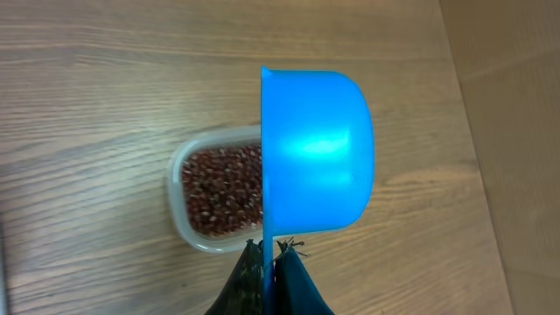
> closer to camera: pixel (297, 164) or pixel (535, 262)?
It looks like pixel (297, 164) is nearer.
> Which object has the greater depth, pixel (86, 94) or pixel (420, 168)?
Pixel (420, 168) is farther.
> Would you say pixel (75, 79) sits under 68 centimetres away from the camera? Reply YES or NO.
YES
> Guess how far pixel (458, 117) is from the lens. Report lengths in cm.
The camera is 55.9 centimetres from pixel (458, 117).
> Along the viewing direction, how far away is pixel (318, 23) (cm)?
Approximately 44.6 centimetres.
